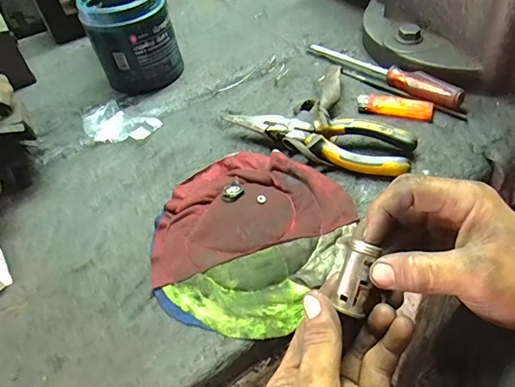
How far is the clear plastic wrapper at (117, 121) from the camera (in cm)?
43.6
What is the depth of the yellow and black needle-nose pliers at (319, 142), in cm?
39.8
